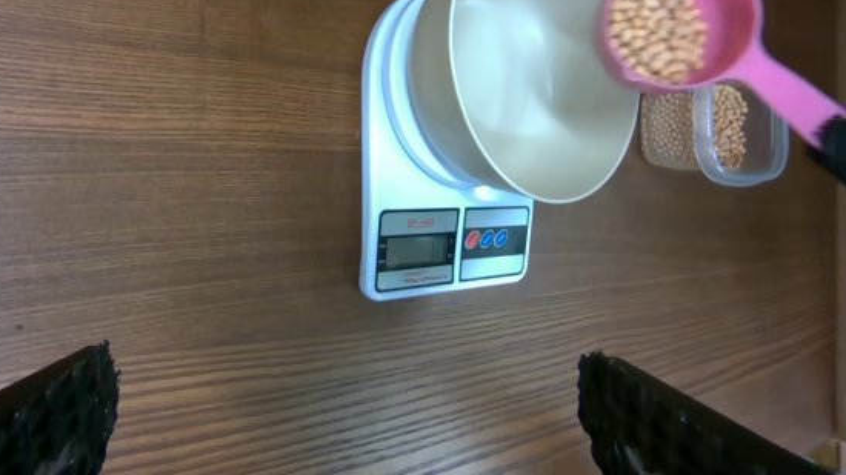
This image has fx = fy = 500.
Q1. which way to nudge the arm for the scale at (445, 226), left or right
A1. Right

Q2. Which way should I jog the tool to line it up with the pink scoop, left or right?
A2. Right

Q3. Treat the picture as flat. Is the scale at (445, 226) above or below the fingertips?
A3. Above

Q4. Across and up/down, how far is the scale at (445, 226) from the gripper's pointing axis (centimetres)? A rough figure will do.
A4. Right: 6 cm, then down: 10 cm

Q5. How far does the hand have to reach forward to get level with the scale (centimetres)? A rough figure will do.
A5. About 24 cm

